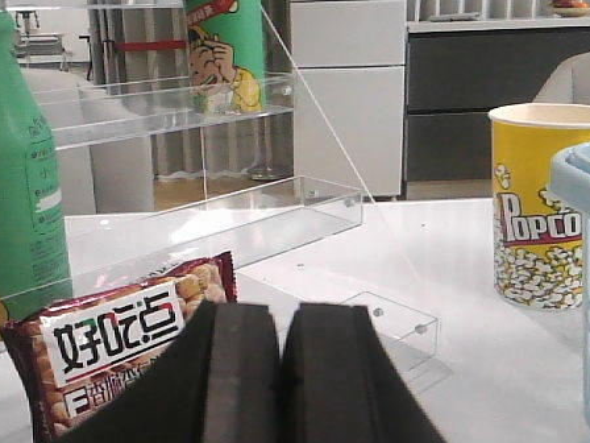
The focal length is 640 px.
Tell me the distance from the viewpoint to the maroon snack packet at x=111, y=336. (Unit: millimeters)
about 357 millimeters
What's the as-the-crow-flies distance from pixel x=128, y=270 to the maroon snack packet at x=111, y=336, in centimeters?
about 5.7 centimeters
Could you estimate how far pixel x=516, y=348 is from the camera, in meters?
about 0.547 meters
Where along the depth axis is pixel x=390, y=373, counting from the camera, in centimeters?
about 9.4 centimeters
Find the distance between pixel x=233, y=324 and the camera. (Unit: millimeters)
about 107 millimeters
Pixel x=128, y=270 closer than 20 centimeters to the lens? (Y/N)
N
